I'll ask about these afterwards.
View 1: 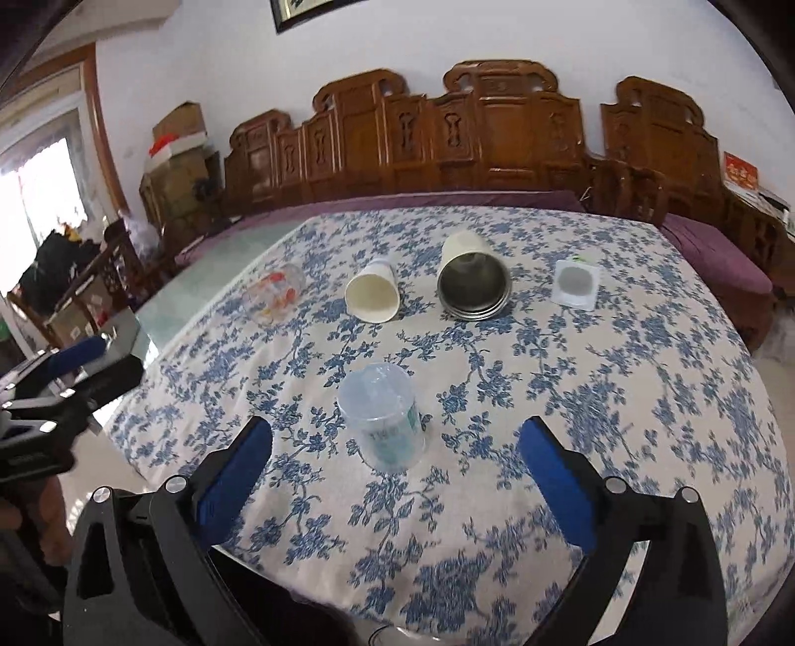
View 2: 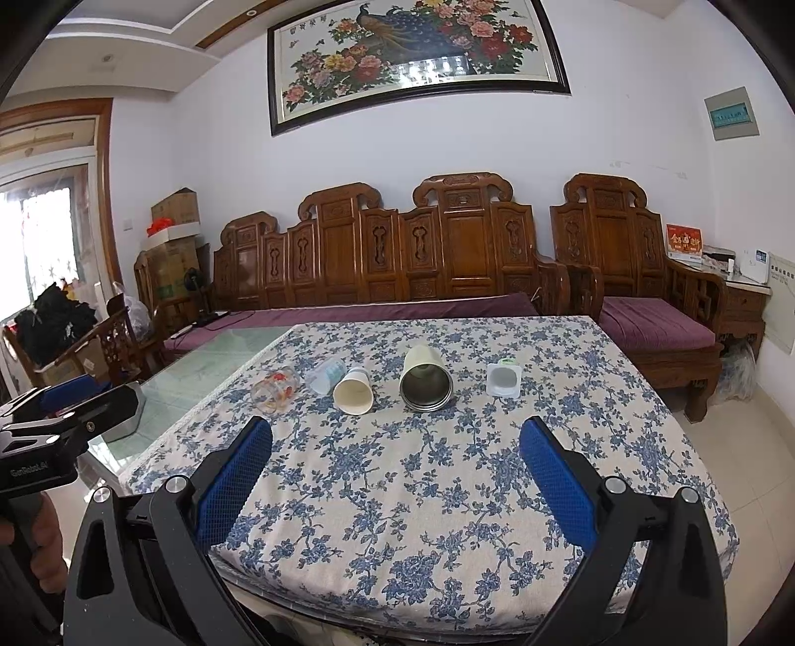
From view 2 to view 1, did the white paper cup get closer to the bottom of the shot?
No.
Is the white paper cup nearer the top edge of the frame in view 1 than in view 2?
Yes.
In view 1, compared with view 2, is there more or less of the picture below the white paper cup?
More.
